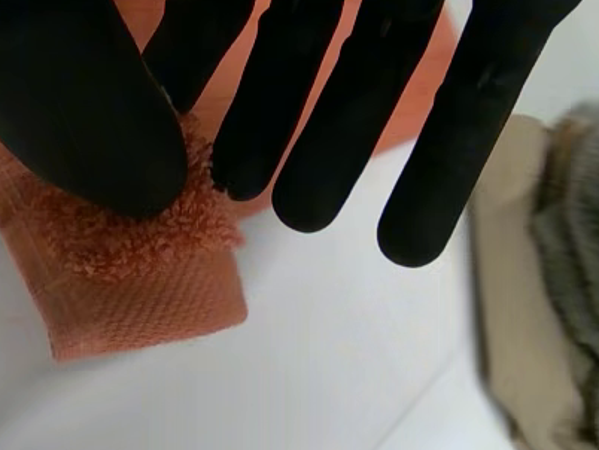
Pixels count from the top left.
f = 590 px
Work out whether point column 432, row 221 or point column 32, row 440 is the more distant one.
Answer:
Point column 32, row 440
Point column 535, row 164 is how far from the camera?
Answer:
12.4 in
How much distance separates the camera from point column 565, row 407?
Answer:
12.5 in
